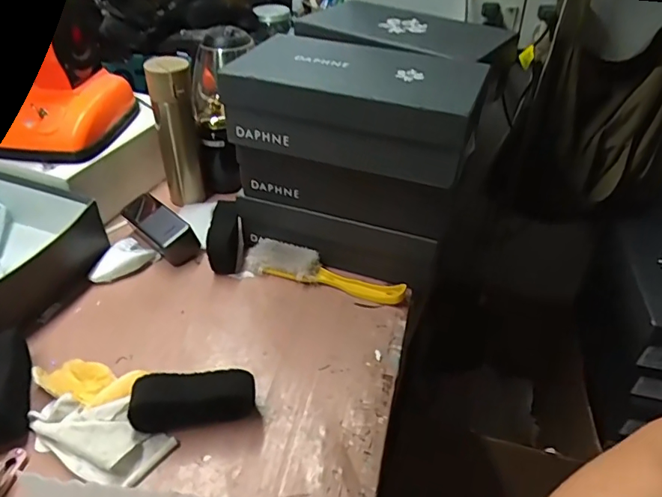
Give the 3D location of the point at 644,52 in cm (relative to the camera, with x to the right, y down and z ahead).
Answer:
(53.4, -33.5, 85.9)

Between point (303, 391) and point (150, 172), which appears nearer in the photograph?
point (303, 391)

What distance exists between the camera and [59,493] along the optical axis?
34.9cm

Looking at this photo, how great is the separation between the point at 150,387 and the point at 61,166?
399 millimetres

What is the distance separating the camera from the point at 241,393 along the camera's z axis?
531mm

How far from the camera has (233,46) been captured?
85.6 centimetres

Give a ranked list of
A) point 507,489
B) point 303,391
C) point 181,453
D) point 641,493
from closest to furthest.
point 641,493 → point 181,453 → point 303,391 → point 507,489

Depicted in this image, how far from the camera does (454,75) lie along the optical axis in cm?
69.5

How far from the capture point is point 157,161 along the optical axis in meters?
0.829

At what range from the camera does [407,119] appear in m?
0.524

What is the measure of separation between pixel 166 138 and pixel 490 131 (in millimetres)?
539

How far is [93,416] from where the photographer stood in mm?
517

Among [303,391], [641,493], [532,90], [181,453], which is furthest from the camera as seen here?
[532,90]

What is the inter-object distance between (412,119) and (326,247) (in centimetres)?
27.2

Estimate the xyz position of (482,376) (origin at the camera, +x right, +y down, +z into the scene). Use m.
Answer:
(0.362, 0.305, 1.202)

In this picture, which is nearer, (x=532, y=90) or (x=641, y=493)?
(x=641, y=493)

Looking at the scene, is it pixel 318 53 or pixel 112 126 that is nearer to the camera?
pixel 318 53

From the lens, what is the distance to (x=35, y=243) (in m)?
0.765

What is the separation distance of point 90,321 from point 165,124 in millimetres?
315

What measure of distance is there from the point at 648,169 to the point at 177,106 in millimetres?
819

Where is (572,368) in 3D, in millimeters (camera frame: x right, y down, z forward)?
(544, 271, 1135)

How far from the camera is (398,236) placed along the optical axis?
0.674 meters

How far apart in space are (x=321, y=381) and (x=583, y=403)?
0.852m
